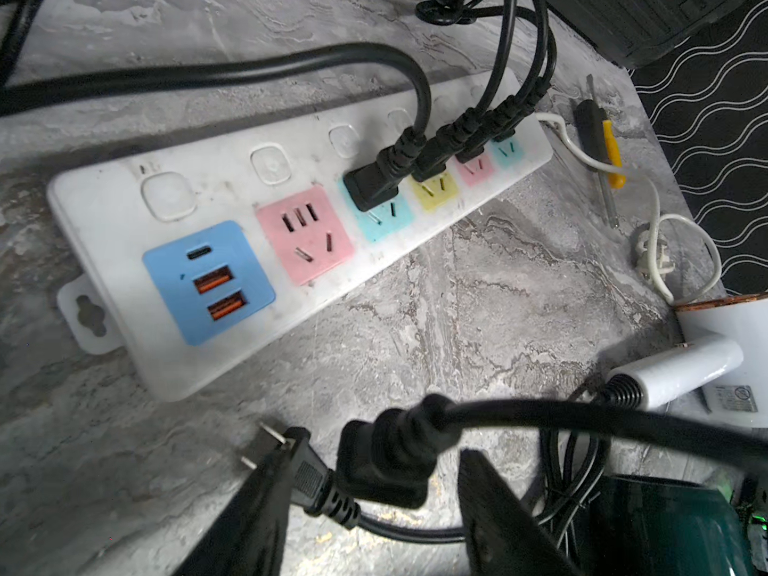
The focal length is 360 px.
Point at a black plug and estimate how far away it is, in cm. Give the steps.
Location: (372, 181)
Opposite edges: (352, 198), (426, 144)
Span in pixels = √((426 − 352)² + (198 − 144)²) = 92 px
True span ≈ 4.1 cm
Depth = focal length × true span / span in pixels = 360 × 4.1 / 92 = 16.0 cm
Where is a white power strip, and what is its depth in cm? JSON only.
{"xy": [219, 235], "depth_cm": 13.3}
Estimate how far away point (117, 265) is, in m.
0.114
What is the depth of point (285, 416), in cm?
15.7
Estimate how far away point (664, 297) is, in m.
0.376
